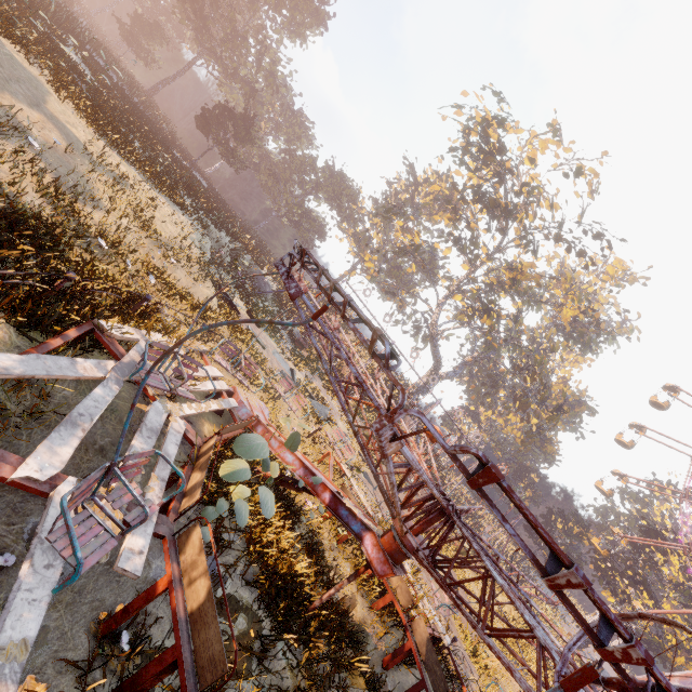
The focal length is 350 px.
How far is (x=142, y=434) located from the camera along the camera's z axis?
4812 mm

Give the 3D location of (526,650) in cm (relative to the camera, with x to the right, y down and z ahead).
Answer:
(1083, 1831, 2081)

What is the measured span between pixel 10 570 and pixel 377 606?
774 centimetres

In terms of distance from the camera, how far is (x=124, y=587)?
4402 millimetres

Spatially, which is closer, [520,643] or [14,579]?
[14,579]

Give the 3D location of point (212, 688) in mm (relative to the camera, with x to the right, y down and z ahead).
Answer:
(-1673, 4289, 4336)

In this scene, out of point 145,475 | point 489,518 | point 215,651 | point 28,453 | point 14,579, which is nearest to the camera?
point 215,651

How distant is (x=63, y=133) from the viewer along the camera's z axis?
11406 millimetres

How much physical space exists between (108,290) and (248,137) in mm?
38040

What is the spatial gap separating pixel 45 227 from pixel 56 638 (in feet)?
21.2

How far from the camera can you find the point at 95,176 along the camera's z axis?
11.6m

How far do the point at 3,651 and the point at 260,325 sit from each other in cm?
1810

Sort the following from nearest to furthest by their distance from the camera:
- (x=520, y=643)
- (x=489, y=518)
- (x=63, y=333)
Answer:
(x=63, y=333) → (x=520, y=643) → (x=489, y=518)

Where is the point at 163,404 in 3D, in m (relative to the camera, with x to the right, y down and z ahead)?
(-2.96, 0.96, 5.62)

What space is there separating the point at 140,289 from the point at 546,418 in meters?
36.8

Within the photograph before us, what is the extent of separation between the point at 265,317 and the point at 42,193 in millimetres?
15966

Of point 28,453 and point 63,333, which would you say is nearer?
point 28,453

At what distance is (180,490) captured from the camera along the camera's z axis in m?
3.61

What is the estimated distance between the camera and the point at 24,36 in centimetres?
1241

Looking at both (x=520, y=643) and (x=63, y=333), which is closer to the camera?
(x=63, y=333)

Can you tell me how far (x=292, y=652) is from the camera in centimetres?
531

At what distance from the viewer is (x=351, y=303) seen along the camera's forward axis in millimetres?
2504

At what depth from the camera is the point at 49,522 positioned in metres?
3.08
